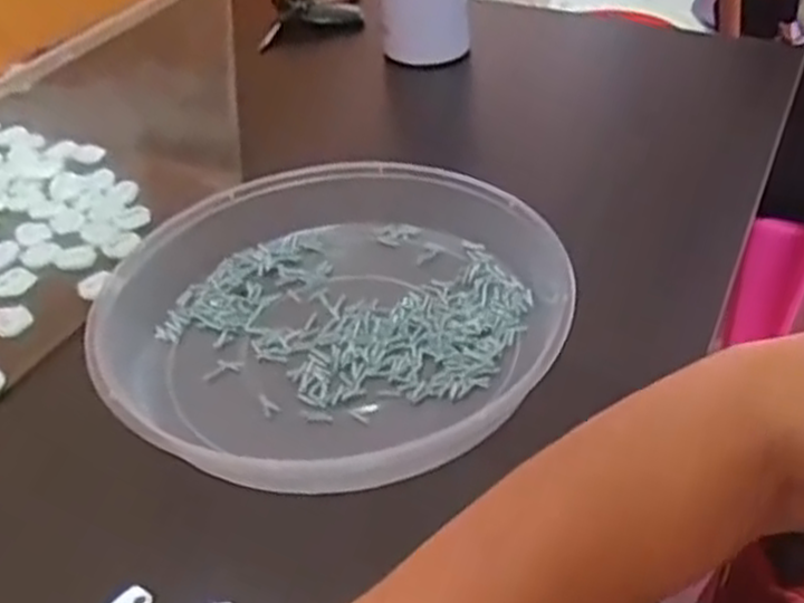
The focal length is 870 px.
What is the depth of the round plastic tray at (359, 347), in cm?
45.7
